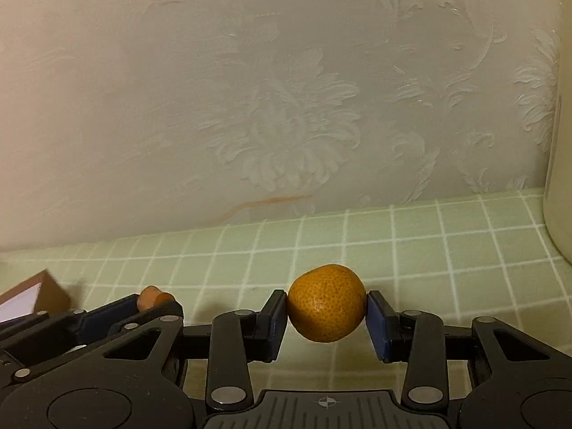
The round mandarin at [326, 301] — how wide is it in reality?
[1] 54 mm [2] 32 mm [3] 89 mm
2
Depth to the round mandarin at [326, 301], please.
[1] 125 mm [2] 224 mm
1
